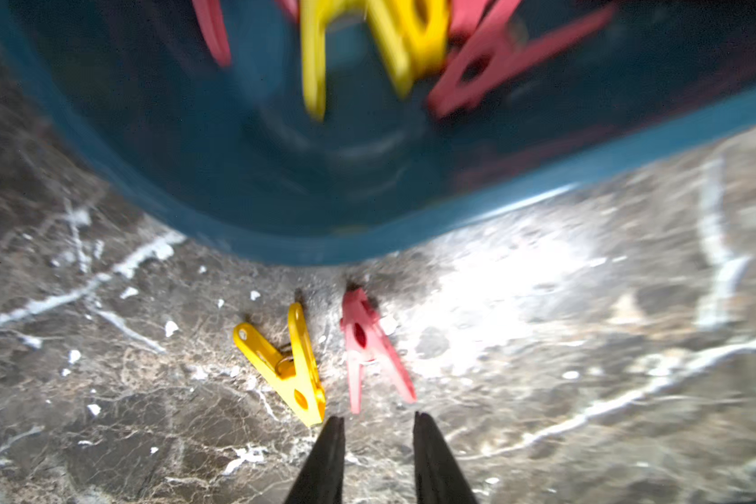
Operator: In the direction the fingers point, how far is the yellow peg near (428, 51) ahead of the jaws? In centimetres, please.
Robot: 5 cm.
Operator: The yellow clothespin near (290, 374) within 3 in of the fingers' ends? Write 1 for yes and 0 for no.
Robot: 1
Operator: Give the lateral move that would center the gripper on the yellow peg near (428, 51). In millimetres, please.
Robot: Roughly 16 mm right for the yellow peg near (428, 51).
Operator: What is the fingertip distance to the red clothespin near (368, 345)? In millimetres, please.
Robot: I'd put it at 35 mm.
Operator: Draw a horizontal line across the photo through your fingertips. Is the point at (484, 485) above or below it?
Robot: The point at (484, 485) appears below the fingertips in the photo.
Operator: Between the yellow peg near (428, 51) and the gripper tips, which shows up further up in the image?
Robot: The yellow peg near (428, 51) is further up in the image.
